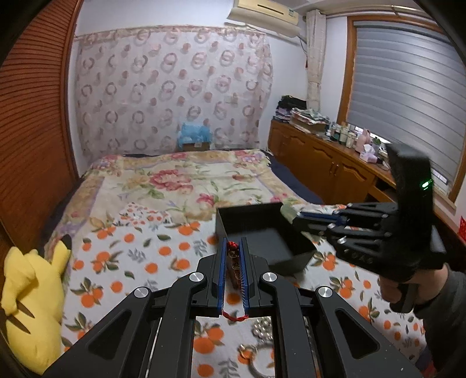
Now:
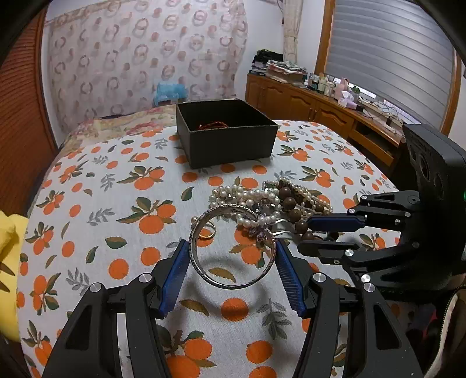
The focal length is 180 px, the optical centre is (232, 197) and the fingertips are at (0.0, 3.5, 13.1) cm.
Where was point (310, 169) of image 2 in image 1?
[336, 279]
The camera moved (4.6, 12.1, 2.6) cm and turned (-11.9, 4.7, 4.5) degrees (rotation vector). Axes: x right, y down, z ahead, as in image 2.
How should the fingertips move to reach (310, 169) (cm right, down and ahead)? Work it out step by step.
Same point in image 1: (336, 279)
Lens distortion: too large to triangulate
Depth ≈ 27.0 cm
Right of the camera ≈ 12.6 cm
Down from the camera ≈ -4.7 cm
From the fingertips = (right, down, depth) − fingertips = (12.6, -4.7, 27.0) − (0.0, 3.5, 13.1) = (12.6, -8.2, 13.9) cm
Between the fingers? no
